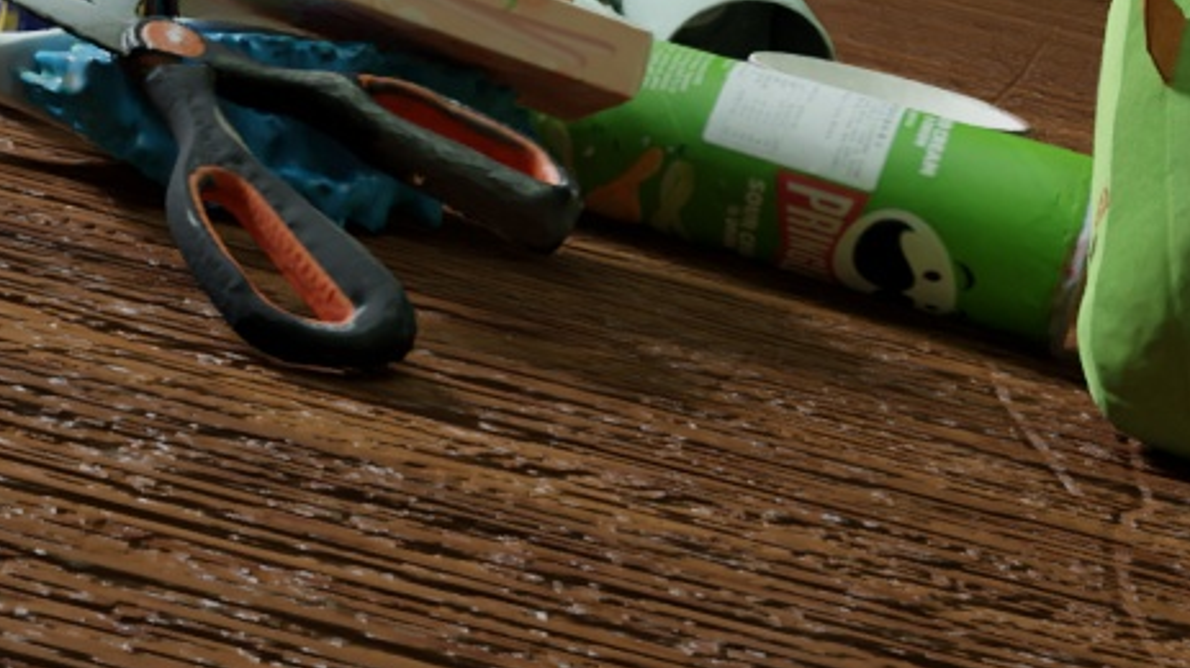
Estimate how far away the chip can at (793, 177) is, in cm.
83.8
